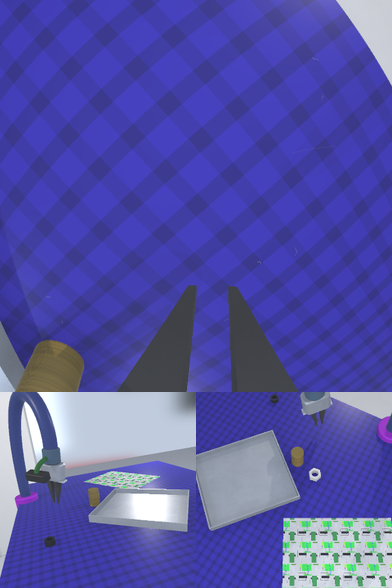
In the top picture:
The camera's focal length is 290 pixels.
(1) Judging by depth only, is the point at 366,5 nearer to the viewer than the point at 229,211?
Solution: No.
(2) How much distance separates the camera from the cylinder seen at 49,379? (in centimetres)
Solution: 12.9 centimeters.
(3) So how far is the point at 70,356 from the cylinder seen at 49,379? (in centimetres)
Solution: 2.6 centimeters.
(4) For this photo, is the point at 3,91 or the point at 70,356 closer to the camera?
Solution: The point at 3,91.
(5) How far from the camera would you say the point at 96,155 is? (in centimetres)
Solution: 13.0 centimeters.
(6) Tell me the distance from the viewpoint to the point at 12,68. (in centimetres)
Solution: 11.5 centimeters.
